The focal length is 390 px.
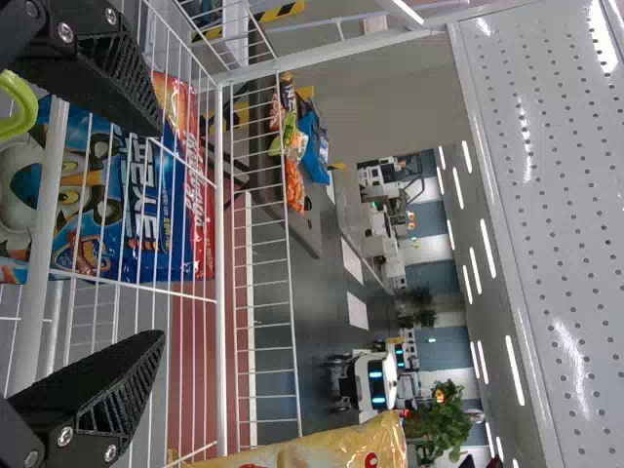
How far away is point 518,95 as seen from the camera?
459 mm

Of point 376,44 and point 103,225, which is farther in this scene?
point 376,44

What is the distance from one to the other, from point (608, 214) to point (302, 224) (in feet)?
4.12

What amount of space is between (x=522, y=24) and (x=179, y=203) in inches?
19.22

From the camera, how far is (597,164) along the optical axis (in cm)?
41.8

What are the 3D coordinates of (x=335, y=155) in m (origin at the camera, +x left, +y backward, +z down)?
(-0.124, -2.461, -0.489)

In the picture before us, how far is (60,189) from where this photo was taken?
441 mm

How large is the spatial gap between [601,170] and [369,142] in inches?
78.97

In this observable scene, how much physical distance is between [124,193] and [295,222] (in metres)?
1.07

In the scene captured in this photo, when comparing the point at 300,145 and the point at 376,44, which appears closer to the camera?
the point at 376,44

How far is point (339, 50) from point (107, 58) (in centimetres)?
49.6

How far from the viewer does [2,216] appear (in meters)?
0.43

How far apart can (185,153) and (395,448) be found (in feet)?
1.38

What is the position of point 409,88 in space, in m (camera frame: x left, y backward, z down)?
(-0.484, -2.002, -0.753)

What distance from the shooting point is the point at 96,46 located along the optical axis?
0.337 ft

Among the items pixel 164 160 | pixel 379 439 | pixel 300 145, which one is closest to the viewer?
pixel 379 439

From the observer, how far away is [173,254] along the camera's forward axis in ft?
1.55

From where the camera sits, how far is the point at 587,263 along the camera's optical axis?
1.301 feet

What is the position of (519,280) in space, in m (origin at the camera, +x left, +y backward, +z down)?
(-0.217, -0.408, 0.052)

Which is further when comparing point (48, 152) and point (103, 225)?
point (103, 225)

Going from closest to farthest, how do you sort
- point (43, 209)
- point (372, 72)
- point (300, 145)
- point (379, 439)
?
point (43, 209) < point (379, 439) < point (300, 145) < point (372, 72)

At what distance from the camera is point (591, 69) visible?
1.459 feet

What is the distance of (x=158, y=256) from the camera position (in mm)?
461
